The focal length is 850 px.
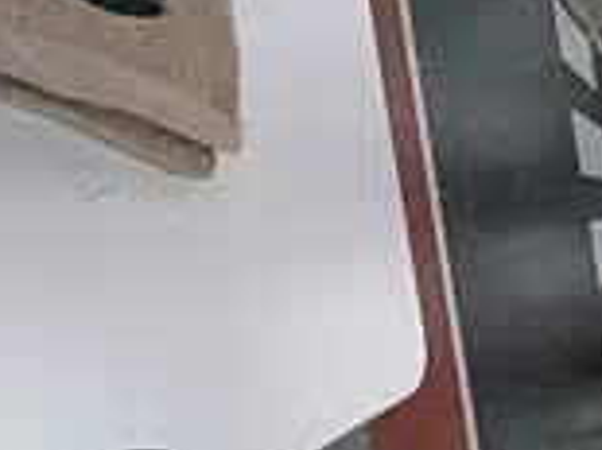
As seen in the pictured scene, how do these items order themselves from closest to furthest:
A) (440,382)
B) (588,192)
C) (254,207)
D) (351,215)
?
(254,207)
(351,215)
(440,382)
(588,192)

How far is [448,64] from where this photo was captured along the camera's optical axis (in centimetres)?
371.9

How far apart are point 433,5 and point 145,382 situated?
349.9 centimetres

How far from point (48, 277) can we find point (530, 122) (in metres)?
5.083

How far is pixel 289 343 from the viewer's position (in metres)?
0.466

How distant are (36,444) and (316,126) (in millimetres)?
279

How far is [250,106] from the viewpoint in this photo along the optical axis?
0.476m

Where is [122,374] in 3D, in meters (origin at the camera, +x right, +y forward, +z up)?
(-0.067, 0.356, -0.059)

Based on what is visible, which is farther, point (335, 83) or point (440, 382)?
point (440, 382)

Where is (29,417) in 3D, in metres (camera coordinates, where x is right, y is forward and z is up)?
(-0.089, 0.315, -0.066)

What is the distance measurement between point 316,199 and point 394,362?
133mm

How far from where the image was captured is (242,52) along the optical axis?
18.88 inches

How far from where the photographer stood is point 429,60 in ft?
11.468

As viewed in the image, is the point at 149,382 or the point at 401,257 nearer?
the point at 149,382

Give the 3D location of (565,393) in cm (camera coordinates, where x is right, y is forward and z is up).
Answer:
(153.0, 473.9, -99.5)

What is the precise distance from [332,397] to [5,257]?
0.227 m

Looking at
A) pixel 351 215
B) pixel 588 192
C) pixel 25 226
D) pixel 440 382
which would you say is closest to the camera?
pixel 25 226

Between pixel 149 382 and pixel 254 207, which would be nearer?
pixel 149 382

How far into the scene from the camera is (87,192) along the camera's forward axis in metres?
0.360

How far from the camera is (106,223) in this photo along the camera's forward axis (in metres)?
0.366

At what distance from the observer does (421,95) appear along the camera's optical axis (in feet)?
10.866

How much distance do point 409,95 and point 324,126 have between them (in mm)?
2693

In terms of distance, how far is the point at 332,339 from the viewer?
510mm
